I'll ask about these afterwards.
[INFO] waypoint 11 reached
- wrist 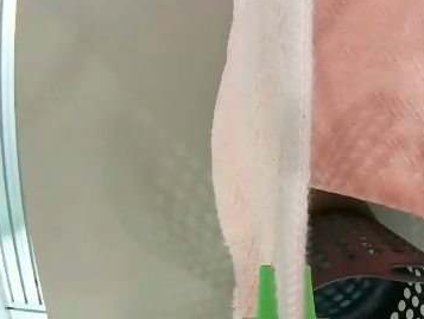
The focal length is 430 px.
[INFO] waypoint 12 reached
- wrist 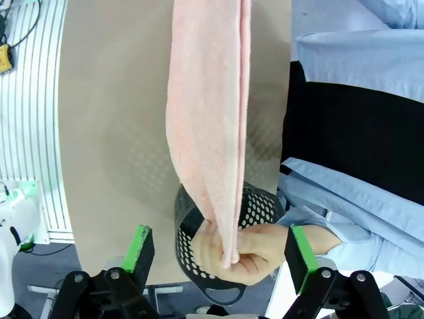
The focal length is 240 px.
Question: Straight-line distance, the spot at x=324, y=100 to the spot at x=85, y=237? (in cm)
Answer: 70.8

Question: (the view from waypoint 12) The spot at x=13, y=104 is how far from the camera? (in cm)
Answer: 55.0

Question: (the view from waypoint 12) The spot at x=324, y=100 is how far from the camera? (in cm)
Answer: 51.3

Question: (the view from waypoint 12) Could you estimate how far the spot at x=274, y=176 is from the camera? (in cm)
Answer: 67.8

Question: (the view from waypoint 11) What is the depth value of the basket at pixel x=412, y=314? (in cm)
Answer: 47.3

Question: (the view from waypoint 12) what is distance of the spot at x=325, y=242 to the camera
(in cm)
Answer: 33.6

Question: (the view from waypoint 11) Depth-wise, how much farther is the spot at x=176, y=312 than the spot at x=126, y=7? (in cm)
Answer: 9.2

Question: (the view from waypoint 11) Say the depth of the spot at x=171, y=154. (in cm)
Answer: 49.9

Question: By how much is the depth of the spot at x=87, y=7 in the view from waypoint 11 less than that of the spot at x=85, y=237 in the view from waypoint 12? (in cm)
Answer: 11.8

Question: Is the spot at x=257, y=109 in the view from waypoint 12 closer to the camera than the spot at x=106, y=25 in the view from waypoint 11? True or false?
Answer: False

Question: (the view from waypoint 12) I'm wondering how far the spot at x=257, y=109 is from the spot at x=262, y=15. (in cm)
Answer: 26.2

